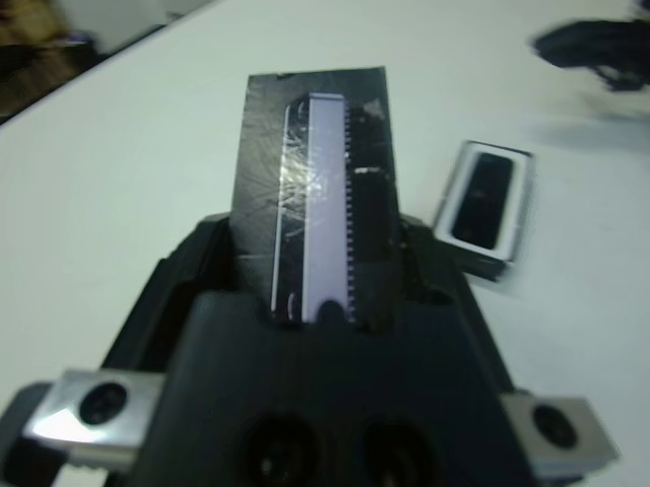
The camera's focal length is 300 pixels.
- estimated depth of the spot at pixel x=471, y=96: 0.321 m.
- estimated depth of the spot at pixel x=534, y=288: 0.191 m.
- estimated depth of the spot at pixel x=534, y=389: 0.160 m.
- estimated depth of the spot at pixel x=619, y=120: 0.273 m.
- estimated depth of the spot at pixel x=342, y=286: 0.088 m.
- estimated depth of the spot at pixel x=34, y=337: 0.217 m.
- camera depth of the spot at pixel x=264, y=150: 0.109 m.
